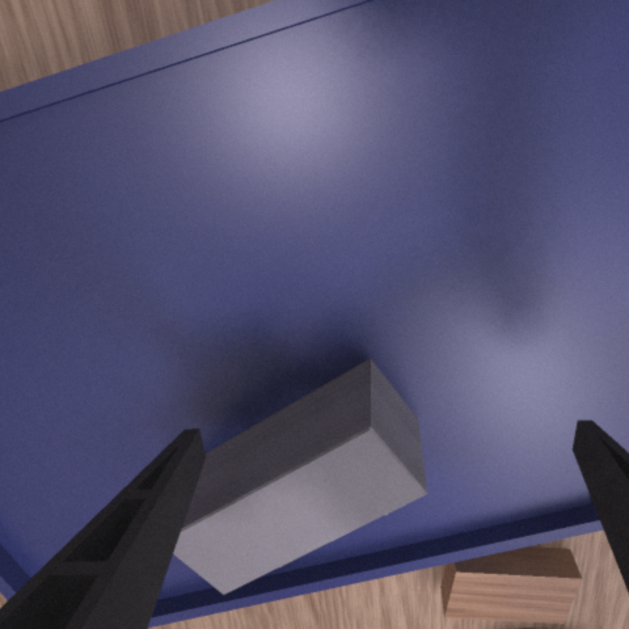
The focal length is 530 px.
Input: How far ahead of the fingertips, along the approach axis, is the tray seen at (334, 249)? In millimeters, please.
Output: 26 millimeters
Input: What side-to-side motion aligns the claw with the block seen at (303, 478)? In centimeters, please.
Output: 2.1 centimeters to the left
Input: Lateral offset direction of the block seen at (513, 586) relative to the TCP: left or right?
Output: right
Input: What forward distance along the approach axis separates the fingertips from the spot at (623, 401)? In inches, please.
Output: 1.1 inches
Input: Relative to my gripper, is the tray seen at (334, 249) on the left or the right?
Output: left
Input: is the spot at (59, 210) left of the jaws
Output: yes
